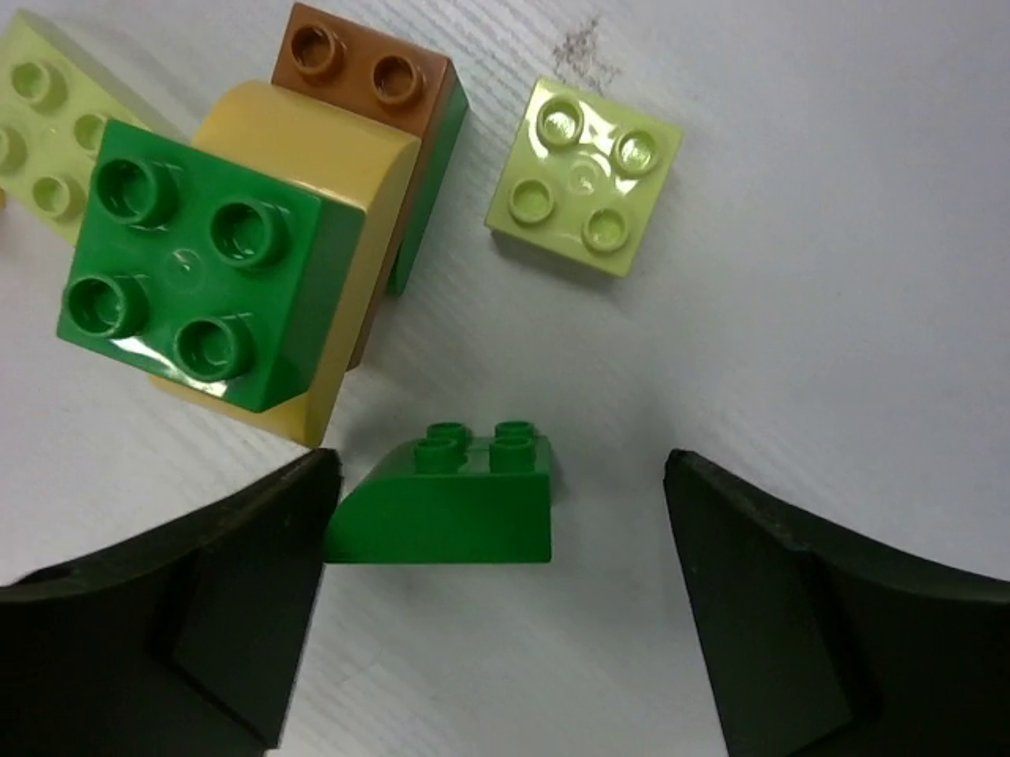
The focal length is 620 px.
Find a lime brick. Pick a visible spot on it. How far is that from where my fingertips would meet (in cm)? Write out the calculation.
Where the fingertips would meet: pixel (499, 463), depth ≈ 14.9 cm
Lime brick: pixel (584, 177), depth ≈ 12.3 cm
Ahead = object depth - fingertip depth = 12.3 - 14.9 = -2.6 cm
Right of the fingertips ≈ 1.7 cm
Down from the fingertips ≈ -6.0 cm
Total distance = √(ahead² + right² + down²) = √((-2.6)² + 1.7² + (-6.0)²) = 6.8 cm
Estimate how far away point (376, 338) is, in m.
0.150
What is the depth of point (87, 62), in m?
0.144
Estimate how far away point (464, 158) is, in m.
0.142
